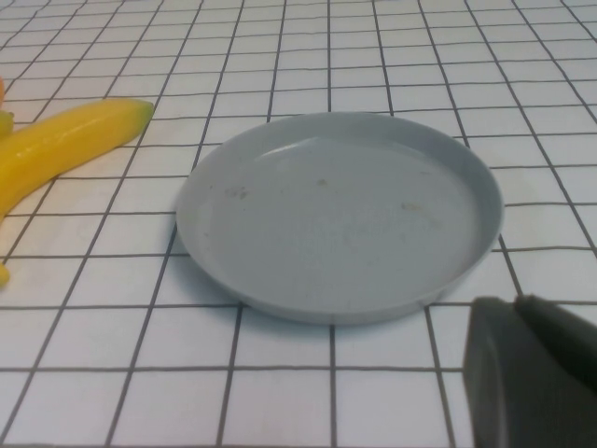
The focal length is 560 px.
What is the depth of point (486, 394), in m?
0.106
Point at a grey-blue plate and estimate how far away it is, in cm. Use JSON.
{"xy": [336, 210], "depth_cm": 35.0}
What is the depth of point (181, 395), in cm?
26.0
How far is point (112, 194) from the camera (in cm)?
38.0
